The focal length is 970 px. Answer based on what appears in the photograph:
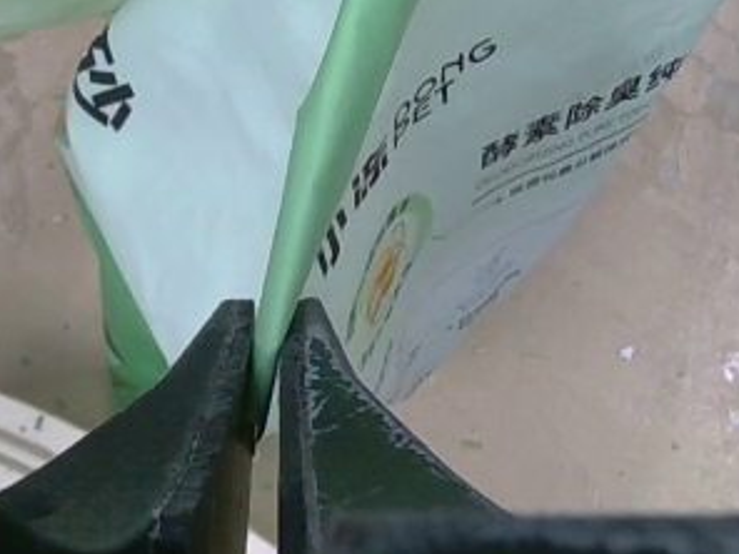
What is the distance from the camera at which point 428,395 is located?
1.391 ft

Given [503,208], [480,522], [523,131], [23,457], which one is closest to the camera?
[480,522]

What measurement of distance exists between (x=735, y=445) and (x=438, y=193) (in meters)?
0.240

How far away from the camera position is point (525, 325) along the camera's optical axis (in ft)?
1.404

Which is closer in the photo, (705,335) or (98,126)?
(98,126)

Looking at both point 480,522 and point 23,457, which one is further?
point 23,457

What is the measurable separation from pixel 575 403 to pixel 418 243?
0.193m

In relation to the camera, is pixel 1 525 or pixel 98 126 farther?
pixel 98 126

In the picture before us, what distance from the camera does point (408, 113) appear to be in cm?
20.6

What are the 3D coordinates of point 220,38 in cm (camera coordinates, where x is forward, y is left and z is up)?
(17.8, 2.8, 4.5)

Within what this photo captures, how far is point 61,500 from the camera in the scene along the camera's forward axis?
0.251ft

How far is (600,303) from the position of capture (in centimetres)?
43.0

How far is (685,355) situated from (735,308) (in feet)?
0.101

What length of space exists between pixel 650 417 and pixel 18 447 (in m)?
0.254

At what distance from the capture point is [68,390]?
422 millimetres

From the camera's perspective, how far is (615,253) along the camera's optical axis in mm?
433

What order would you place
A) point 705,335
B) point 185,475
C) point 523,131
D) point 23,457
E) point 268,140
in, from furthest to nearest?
point 705,335 > point 23,457 > point 523,131 > point 268,140 > point 185,475

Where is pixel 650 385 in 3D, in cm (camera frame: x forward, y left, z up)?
(42.6, -11.9, -4.5)

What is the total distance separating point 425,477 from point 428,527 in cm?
5.1

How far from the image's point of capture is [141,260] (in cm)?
19.3

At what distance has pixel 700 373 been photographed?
0.427m

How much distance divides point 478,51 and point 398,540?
0.627ft

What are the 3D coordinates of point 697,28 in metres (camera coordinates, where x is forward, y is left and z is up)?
(0.253, -0.086, 0.065)
